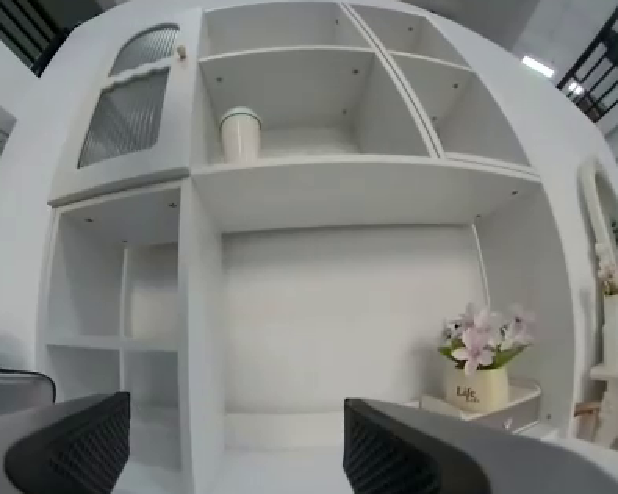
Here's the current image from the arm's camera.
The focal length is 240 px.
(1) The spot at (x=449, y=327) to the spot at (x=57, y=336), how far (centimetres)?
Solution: 73.8
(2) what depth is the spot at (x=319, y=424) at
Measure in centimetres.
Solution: 43.0
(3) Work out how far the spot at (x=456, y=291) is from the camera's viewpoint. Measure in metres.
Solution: 0.593
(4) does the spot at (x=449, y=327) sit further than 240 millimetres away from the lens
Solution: Yes.
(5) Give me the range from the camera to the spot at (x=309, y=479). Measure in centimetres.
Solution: 29.8
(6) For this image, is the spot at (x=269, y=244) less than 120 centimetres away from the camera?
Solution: Yes.
